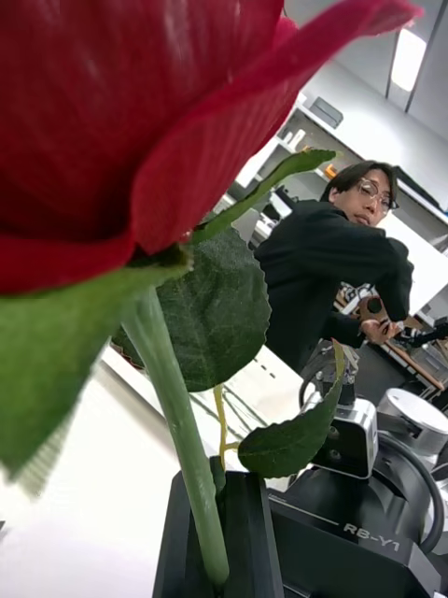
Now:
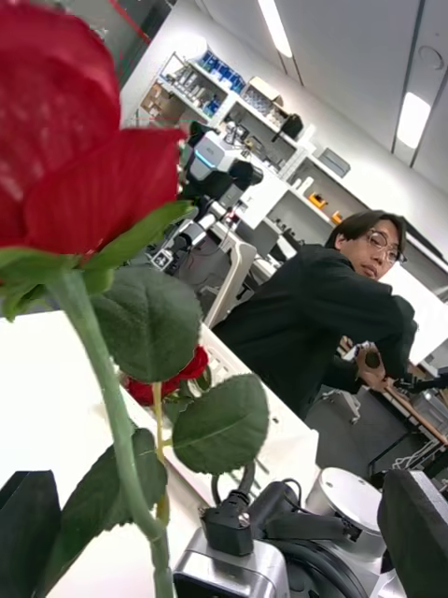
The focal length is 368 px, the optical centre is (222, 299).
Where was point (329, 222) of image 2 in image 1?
[322, 177]
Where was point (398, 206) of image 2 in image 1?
[393, 155]
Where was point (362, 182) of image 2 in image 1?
[356, 132]
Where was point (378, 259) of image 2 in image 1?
[370, 207]
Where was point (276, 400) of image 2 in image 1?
[272, 356]
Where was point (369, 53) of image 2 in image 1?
out of view
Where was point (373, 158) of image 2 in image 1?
[367, 105]
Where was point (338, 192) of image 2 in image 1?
[331, 143]
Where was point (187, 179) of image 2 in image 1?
hidden
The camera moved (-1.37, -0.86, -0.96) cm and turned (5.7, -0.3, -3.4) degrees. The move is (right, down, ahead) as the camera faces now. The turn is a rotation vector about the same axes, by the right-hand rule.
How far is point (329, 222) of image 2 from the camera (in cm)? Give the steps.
In image 1: (322, 177)
Lens distortion: small
Without the rotation = (322, 177) rotated by (-5.7, 0.3, 3.4) degrees = (327, 222)
Shift in x = 327 - 329 = -2 px, too small to triangulate
Depth ≈ 507.1 cm
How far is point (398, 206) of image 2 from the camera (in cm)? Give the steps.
In image 1: (393, 155)
Lens distortion: small
Without the rotation = (393, 155) rotated by (-5.7, 0.3, 3.4) degrees = (397, 205)
Shift in x = 397 - 398 = -1 px, too small to triangulate
Depth ≈ 493.7 cm
